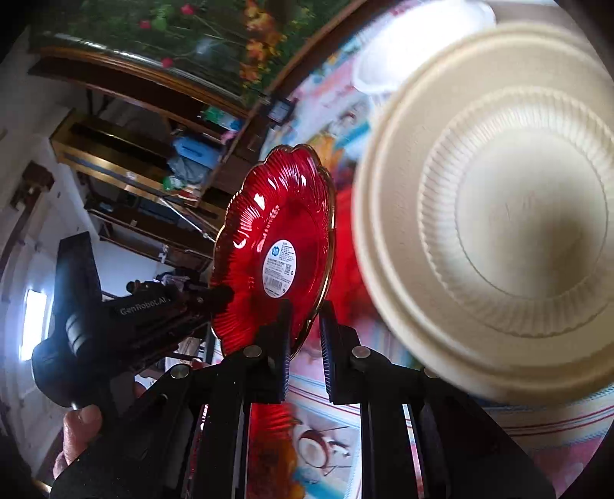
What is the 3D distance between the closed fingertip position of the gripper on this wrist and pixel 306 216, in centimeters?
6.4

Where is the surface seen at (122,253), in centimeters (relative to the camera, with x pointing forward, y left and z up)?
(380.1, 369.5, -5.9)

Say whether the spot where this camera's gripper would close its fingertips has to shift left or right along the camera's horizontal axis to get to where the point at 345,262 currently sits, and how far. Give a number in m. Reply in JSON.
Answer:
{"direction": "right", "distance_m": 0.028}

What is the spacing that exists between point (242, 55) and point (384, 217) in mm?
1310

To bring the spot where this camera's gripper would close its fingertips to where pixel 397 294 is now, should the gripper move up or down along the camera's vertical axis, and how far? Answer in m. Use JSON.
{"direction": "up", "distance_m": 0.021}

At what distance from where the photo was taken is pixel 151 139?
1.696 m

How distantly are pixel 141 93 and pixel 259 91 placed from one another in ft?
2.691

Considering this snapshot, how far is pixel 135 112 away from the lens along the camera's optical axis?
5.171 ft

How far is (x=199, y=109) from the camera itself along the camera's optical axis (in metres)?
1.235

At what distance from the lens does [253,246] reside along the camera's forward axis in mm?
203

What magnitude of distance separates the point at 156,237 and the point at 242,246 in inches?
147.79

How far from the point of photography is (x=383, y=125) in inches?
3.93

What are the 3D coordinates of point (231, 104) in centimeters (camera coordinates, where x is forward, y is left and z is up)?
(114.1, 42.3, 84.9)

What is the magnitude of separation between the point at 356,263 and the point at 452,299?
0.258ft

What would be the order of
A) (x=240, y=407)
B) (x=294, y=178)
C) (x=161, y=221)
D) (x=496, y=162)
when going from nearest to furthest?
(x=240, y=407), (x=496, y=162), (x=294, y=178), (x=161, y=221)

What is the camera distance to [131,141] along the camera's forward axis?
158.0 centimetres

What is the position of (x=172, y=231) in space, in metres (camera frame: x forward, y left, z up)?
(3.379, 2.109, 0.305)

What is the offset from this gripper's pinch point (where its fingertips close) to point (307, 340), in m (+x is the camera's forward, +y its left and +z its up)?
(0.037, -0.002, -0.030)

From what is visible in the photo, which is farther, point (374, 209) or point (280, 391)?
point (374, 209)

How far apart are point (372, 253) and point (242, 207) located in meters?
0.143

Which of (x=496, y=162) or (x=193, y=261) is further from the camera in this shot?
(x=193, y=261)

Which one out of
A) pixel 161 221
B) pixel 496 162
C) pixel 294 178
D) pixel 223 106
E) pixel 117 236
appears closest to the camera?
pixel 496 162

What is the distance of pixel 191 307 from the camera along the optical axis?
158 mm

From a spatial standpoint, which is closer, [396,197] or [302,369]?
[396,197]

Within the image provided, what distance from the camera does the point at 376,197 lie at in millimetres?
98

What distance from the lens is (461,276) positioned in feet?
0.298

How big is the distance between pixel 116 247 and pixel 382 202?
5311 mm
